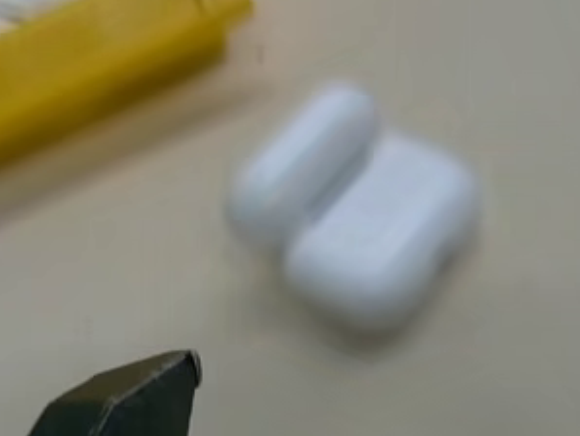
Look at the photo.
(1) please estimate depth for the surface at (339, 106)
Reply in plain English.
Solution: The camera sees the surface at (339, 106) at a depth of 8 in.
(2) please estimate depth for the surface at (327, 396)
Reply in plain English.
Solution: The camera sees the surface at (327, 396) at a depth of 7 in.
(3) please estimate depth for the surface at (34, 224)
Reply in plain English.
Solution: The camera sees the surface at (34, 224) at a depth of 10 in.
